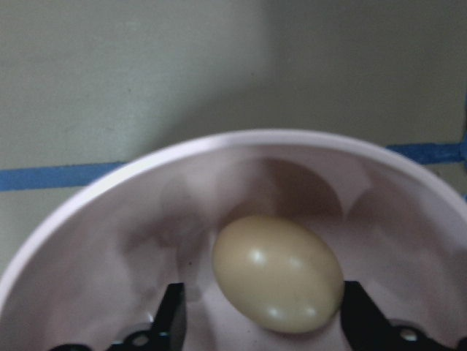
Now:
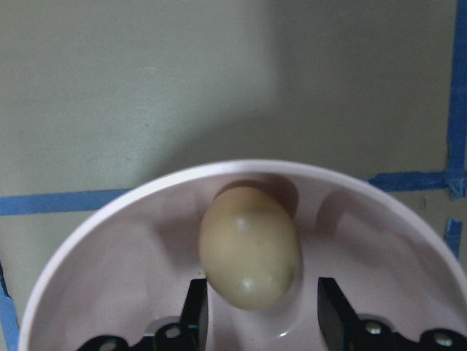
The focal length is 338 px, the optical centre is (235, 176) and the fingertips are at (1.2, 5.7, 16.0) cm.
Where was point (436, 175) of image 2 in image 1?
[452, 147]
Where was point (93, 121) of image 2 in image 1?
[68, 86]
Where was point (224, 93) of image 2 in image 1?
[216, 54]
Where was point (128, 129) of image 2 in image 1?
[108, 94]
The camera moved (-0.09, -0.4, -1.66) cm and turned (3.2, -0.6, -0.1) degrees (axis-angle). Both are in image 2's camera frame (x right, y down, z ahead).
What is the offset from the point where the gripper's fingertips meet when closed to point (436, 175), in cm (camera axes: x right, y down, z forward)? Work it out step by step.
Same point in image 1: (452, 147)
Lens distortion: small
With the camera's turn undone = (452, 147) rotated by (-3.2, 0.6, 0.1) degrees = (456, 166)
Parallax in x = 456 − 436 = 20 px
Pixels from centre = 456 − 235 = 221 px
Depth = (focal length × move right − pixels from centre × move ahead) / parallax = (338 × (-0.09) − 221 × (-1.66)) / 20 = (-30.42 − (-366.86)) / 20 = 336.44 / 20 = 16.8 cm
Right of the camera = (x − centre x) × depth / focal length = (436 − 235) × 16.8 / 338 = 10.0 cm
Down from the camera = (y − centre y) × depth / focal length = (175 − 176) × 16.8 / 338 = 0.0 cm
Offset = (right, down, depth) − fingertips = (10.0, 0.0, 16.8) − (1.2, 5.7, 16.0) = (8.8, -5.7, 0.8) cm
Between the fingers? no
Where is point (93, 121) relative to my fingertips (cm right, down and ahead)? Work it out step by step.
Same point in image 1: (68, 86)
Lens distortion: small
With the camera's turn undone = (68, 86) rotated by (-3.2, 0.6, 0.1) degrees = (75, 106)
Parallax in x = 75 − 93 = -18 px
Pixels from centre = 75 − 235 = -160 px
Depth = (focal length × move right − pixels from centre × move ahead) / parallax = (338 × (-0.09) − (-160) × (-1.66)) / (-18) = (-30.42 − 265.6) / (-18) = -296.02 / (-18) = 16.4 cm
Right of the camera = (x − centre x) × depth / focal length = (93 − 235) × 16.4 / 338 = -6.9 cm
Down from the camera = (y − centre y) × depth / focal length = (121 − 176) × 16.4 / 338 = -2.7 cm
Offset = (right, down, depth) − fingertips = (-6.9, -2.7, 16.4) − (1.2, 5.7, 16.0) = (-8.1, -8.4, 0.4) cm
Between the fingers? no
